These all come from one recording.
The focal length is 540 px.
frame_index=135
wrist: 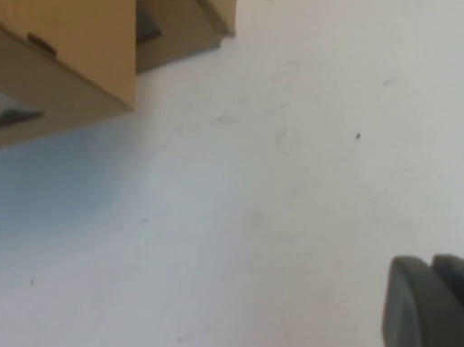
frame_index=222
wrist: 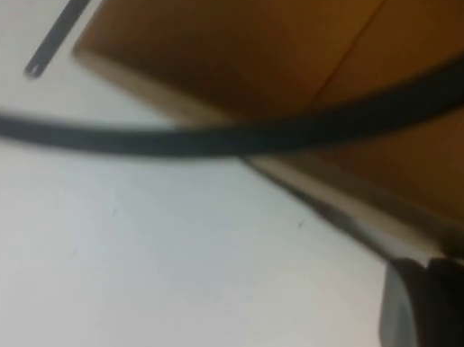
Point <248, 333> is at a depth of 15.8 inches.
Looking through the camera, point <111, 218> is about 19.4 inches away.
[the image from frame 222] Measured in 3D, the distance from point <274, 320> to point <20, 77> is 16.5 inches.
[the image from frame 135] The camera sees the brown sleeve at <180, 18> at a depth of 19.0 inches.
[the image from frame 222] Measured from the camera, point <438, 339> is 3.2 inches away.
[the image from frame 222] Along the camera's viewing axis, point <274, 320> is 15.6 inches out.
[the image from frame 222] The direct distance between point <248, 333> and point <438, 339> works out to 13.1 inches.
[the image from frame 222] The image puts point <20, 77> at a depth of 24.7 inches.
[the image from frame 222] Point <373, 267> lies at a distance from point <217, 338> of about 5.0 inches.
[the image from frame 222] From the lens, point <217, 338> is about 16.1 inches away.
